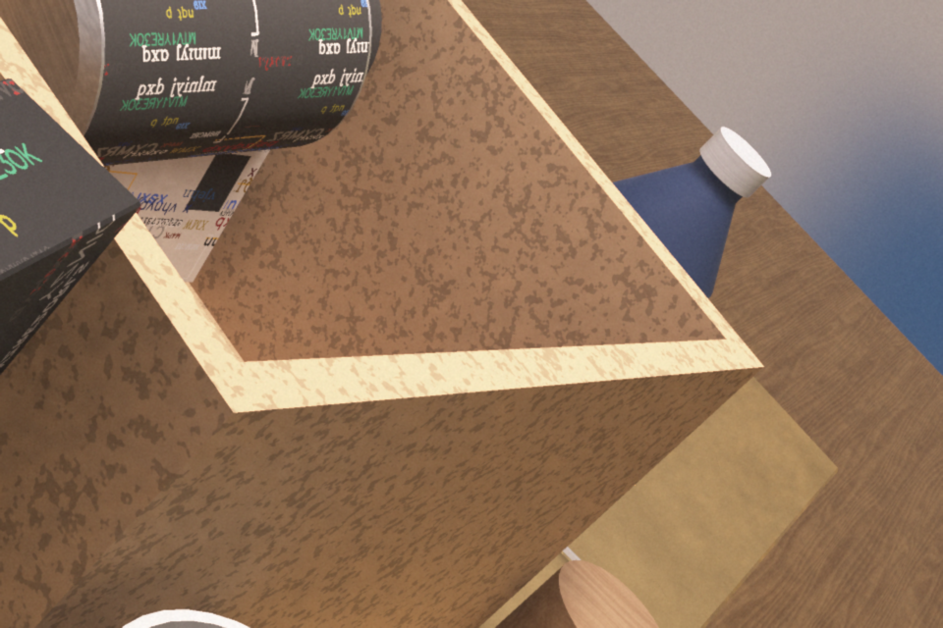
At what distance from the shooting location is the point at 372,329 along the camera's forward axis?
681 mm

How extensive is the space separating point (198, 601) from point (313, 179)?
0.943 feet

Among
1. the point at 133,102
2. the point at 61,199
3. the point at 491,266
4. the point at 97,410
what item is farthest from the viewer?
the point at 491,266

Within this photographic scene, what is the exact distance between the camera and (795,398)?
3.865 meters

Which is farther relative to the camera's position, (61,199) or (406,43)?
(406,43)

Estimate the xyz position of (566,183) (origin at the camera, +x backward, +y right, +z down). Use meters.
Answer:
(-0.637, 0.035, -0.048)

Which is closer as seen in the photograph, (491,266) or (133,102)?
(133,102)

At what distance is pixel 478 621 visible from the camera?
66.4 centimetres

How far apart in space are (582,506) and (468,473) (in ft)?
0.429

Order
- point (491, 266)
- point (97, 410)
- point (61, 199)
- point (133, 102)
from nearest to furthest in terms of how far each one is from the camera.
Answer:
1. point (61, 199)
2. point (97, 410)
3. point (133, 102)
4. point (491, 266)

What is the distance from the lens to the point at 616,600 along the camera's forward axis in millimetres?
674

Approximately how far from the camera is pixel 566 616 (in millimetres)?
641

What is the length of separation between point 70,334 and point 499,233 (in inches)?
11.58

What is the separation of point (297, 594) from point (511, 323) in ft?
0.628

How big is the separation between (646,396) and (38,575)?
0.741ft

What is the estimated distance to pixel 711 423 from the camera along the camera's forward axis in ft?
3.421

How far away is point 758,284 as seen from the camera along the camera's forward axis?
430.8cm

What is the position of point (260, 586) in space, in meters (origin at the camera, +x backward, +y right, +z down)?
(-0.459, -0.056, 0.072)

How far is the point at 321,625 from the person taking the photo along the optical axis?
1.734 ft

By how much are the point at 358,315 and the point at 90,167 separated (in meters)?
0.329

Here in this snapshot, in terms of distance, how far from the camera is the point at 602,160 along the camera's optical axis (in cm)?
413.9

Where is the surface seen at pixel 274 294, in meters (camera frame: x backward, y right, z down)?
(-0.706, -0.080, -0.008)
